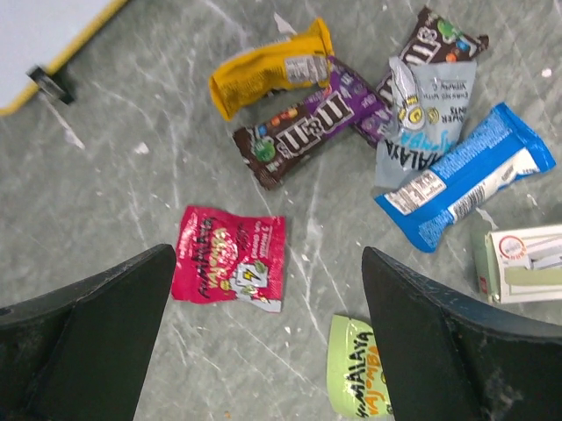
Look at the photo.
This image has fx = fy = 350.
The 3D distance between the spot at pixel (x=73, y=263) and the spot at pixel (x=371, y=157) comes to 31 centimetres.
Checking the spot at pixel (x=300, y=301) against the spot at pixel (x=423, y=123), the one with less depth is the spot at pixel (x=423, y=123).
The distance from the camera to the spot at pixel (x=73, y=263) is 35 centimetres.
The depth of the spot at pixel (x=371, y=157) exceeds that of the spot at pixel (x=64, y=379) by 23 centimetres.
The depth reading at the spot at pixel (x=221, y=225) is 31 centimetres.
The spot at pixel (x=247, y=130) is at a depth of 30 centimetres.
